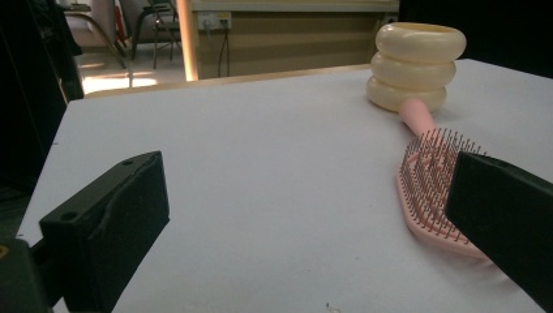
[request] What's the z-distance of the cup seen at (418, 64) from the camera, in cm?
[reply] 33.1
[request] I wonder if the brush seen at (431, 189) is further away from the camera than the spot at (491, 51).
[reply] No.
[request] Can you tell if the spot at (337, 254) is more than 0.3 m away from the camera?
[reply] No.
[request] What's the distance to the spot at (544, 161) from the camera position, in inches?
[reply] 11.2
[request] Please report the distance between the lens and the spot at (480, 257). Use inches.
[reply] 7.0
